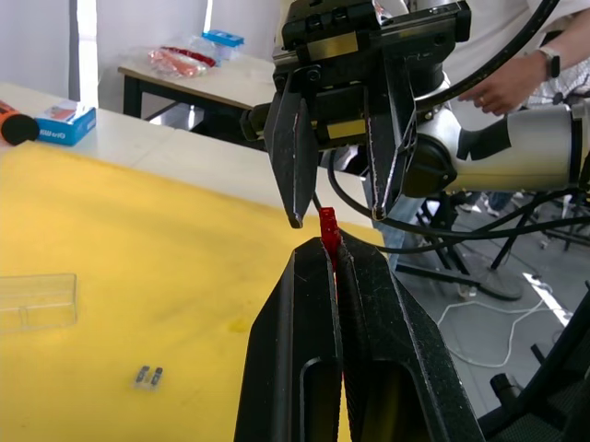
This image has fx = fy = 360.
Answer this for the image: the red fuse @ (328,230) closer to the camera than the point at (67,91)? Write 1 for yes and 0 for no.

1

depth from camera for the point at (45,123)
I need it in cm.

Depth: 51.5 centimeters.

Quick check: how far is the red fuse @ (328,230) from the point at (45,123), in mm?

About 569 millimeters apart.

